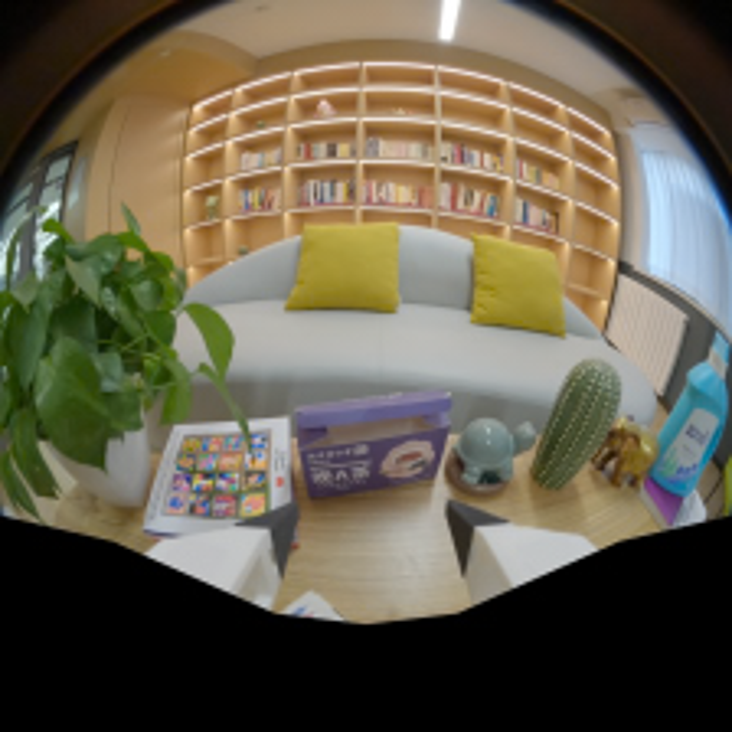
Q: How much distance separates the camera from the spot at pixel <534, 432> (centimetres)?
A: around 29.3 centimetres
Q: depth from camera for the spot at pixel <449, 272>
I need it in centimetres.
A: around 106.2 centimetres
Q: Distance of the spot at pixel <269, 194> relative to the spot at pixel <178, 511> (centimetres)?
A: around 251.2 centimetres
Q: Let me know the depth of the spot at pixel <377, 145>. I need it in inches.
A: around 66.6 inches
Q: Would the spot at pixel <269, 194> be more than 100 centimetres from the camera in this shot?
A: yep
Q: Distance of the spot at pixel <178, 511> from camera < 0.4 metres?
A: yep
